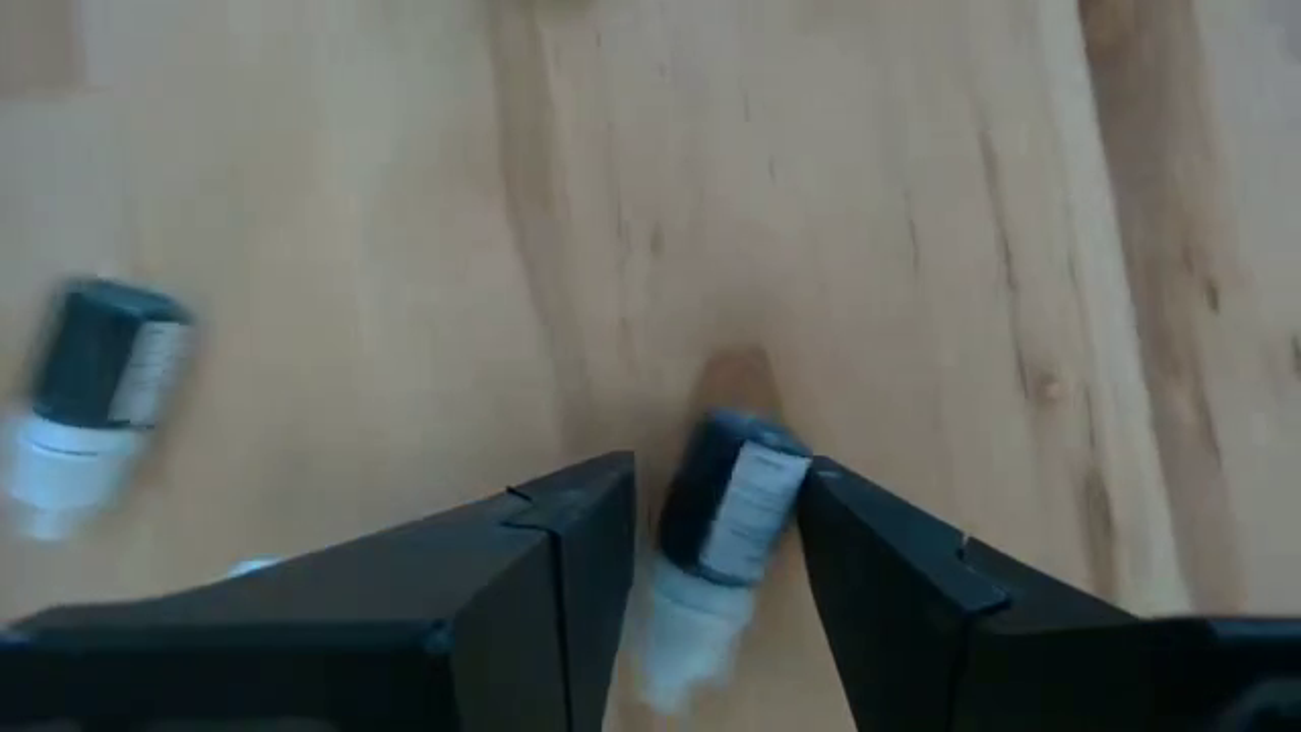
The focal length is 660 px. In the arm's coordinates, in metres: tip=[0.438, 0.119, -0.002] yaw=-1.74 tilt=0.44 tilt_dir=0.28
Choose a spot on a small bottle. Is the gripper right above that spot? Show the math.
Small bottle: pixel (114, 336)
Spot straight below the gripper: (726, 480)
Gap right in the picture ≈ -0.104 m
Gap up in the picture ≈ 0.024 m
Picture right, in the arm's axes = (cos(yaw), sin(yaw)) = (cos(-1.74), sin(-1.74)) = (-0.168, -0.986)
Picture up, in the arm's axes = (-sin(yaw), cos(yaw)) = (0.986, -0.168)
Move = gap right × picture right + gap up × picture up = -0.104 × (-0.168, -0.986) + 0.024 × (0.986, -0.168) = (0.041, 0.099) m
Target = tip + move = (0.438, 0.119) + (0.041, 0.099) = (0.479, 0.218) m
Distance to move = √(0.041² + 0.099²) = 0.107 m
Lined up (within 0.02 m)? 0.107 ≥ 0.02, so no
